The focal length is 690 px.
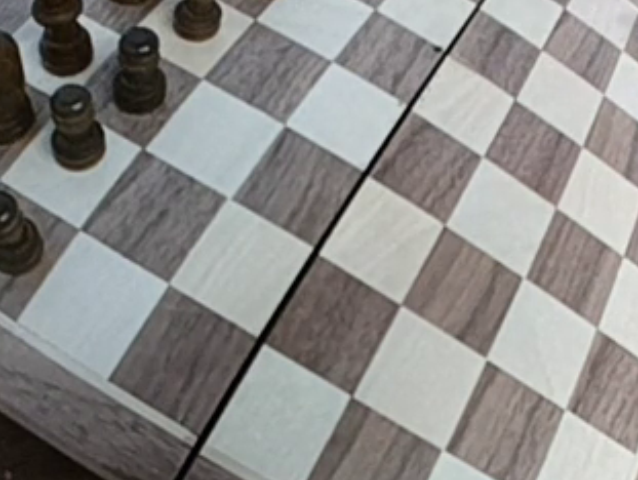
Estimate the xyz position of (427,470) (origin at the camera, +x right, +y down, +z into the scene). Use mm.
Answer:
(29, 62, 178)

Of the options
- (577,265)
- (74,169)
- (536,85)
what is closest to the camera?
(74,169)

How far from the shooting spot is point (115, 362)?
0.172 metres

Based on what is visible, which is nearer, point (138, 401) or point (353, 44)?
point (138, 401)

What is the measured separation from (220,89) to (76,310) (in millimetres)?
81

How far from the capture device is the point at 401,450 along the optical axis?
17.8 cm

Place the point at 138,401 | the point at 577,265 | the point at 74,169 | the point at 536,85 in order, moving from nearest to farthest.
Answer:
the point at 138,401, the point at 74,169, the point at 577,265, the point at 536,85

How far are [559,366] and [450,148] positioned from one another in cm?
7.7

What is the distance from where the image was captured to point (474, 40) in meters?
0.242

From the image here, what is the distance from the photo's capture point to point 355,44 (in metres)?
0.228

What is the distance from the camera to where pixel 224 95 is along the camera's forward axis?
0.690 feet

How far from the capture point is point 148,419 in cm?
16.8

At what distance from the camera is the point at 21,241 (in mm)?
168

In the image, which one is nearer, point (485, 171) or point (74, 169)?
point (74, 169)

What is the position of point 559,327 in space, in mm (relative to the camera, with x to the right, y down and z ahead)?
(74, 26, 204)

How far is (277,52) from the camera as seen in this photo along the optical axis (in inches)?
8.69

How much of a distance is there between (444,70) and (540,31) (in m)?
0.052

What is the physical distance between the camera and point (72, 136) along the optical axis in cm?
17.9

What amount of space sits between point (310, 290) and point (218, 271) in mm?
26

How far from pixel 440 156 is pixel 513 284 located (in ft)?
0.153

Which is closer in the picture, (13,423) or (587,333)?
(13,423)

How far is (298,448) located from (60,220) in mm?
90

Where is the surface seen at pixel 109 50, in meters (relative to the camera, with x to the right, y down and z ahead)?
(-0.066, -0.061, 0.209)
